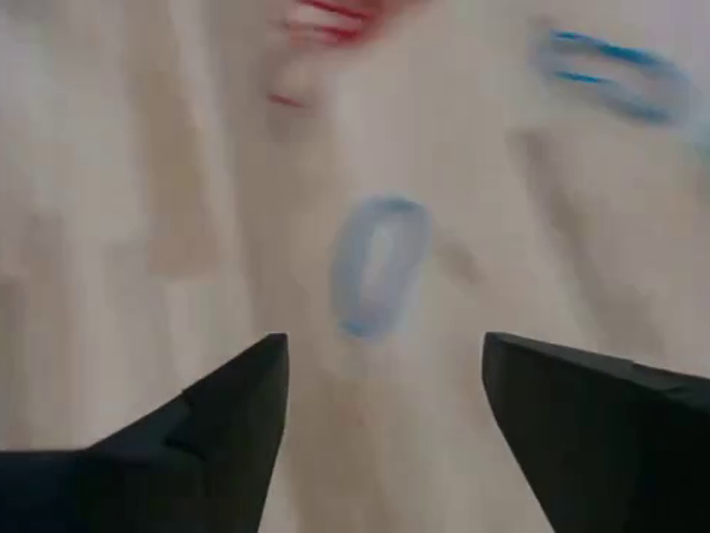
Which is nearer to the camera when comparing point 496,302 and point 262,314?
point 496,302

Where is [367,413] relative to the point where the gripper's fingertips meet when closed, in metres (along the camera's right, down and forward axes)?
(-0.001, 0.058, 0.141)

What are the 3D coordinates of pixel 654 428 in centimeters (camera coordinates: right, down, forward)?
(3.9, 2.1, 6.3)

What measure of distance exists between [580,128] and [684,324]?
0.111 m

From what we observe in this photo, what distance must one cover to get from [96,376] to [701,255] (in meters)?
0.335

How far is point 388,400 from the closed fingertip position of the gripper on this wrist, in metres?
0.150

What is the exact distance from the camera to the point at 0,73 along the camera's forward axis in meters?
0.346

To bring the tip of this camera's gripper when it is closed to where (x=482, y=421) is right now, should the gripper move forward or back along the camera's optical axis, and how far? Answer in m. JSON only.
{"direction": "forward", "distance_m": 0.131}

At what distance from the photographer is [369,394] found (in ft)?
0.828

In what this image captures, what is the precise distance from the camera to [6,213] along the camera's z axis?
1.050ft

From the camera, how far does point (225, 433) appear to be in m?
0.062

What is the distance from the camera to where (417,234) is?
0.264 metres

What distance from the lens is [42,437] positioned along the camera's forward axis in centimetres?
28.2

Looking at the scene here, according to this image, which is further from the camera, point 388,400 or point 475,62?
point 475,62

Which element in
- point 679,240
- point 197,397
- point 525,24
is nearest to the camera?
point 197,397

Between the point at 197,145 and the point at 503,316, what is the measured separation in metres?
0.210

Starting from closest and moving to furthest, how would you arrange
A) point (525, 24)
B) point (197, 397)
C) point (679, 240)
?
point (197, 397)
point (679, 240)
point (525, 24)

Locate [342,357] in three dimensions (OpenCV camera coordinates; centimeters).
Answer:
(-0.7, 4.9, 25.9)

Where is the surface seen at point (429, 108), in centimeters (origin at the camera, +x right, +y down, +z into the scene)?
(4.3, -9.0, 27.7)

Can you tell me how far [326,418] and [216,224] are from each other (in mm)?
131

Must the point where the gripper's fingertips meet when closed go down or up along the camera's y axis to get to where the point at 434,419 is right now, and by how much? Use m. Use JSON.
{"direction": "down", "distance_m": 0.059}

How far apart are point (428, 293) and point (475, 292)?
2.4cm

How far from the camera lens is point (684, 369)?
22.7cm

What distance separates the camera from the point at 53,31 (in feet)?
1.128

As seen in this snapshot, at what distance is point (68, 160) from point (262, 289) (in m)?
0.171

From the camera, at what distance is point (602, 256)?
244 millimetres

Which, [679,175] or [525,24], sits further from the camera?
[525,24]
